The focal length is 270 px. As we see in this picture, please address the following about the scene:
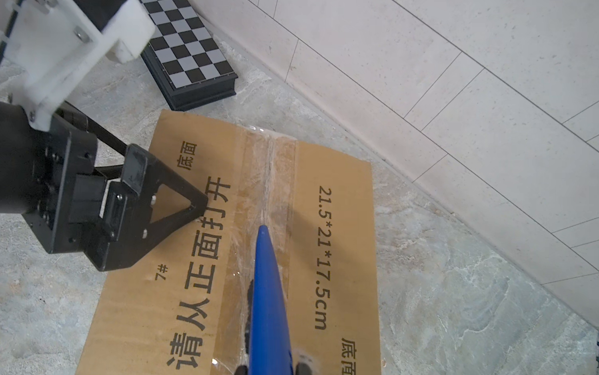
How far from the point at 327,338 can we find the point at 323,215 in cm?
9.5

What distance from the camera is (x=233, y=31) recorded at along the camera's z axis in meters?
0.609

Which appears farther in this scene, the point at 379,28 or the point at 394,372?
the point at 379,28

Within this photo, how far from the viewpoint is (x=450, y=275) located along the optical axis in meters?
0.496

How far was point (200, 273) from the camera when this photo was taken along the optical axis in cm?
18.3

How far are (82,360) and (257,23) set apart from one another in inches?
23.05

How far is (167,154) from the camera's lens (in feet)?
0.725

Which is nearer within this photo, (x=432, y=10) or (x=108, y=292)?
(x=108, y=292)

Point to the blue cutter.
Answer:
[266, 292]

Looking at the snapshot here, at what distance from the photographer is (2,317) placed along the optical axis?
0.850 feet

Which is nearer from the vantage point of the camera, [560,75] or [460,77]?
[560,75]

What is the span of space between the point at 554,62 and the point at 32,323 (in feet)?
2.286

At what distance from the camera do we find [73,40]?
0.143 m

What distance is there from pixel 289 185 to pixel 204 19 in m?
0.541

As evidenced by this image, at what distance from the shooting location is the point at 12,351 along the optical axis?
24.8 cm

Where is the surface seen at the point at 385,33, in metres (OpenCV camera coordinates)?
(0.127, -0.215, 0.470)

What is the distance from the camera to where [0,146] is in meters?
0.117

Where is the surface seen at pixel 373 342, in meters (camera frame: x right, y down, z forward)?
(0.056, 0.112, 0.201)
